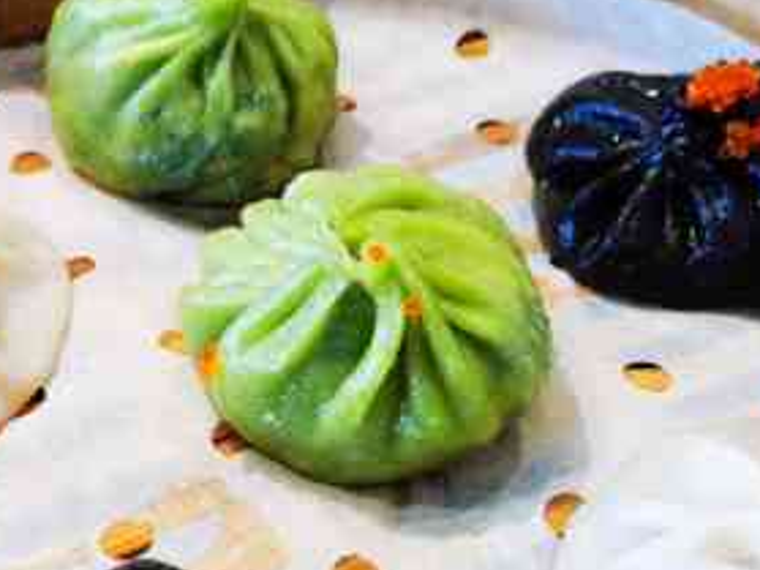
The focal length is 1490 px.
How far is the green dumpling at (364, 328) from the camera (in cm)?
19.1
